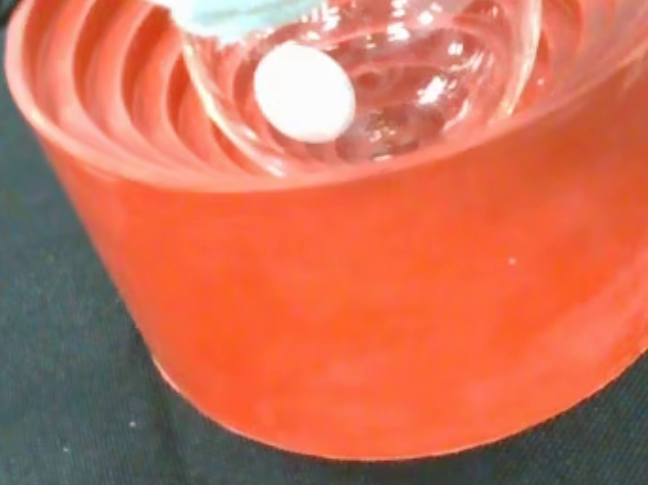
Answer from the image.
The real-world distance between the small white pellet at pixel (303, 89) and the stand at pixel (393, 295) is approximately 0.03 m.
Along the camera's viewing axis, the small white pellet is 0.14 m out.
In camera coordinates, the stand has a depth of 0.14 m.
